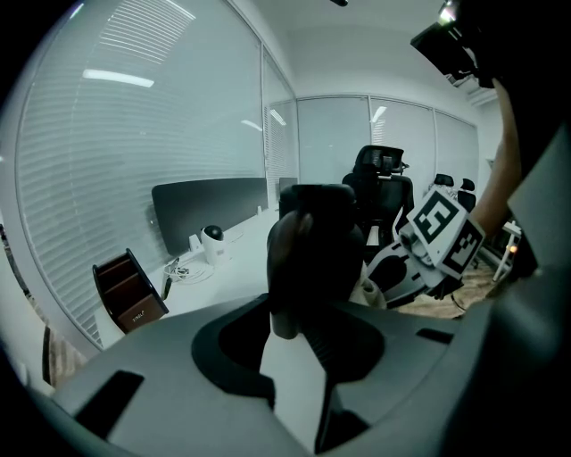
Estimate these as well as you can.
Give the pixel coordinates of a black office chair.
380,179

How far back from the lens is the point at 304,131? I need it in cm. Number only.
169.1

Please compare the point at 326,167 and the point at 183,145 and say which is nearer to the camera.
point at 183,145

